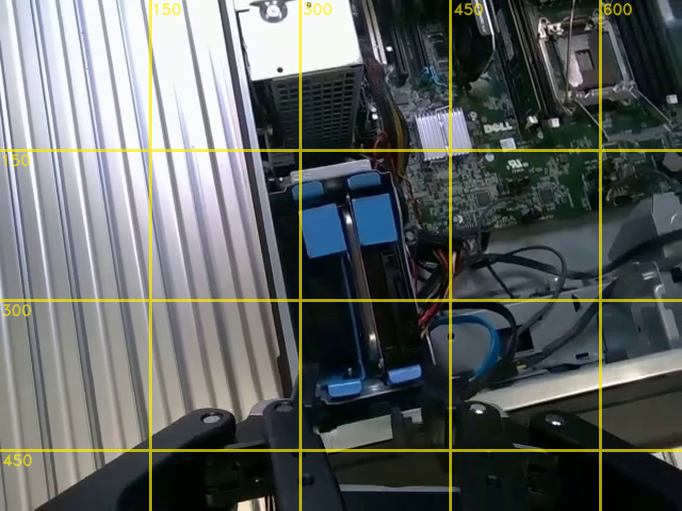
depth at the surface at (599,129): 15.3 inches
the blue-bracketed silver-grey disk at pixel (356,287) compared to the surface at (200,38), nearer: the blue-bracketed silver-grey disk at pixel (356,287)
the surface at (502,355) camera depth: 8.4 inches
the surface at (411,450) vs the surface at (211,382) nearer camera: the surface at (411,450)
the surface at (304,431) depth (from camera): 3.8 inches
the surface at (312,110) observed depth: 10.5 inches
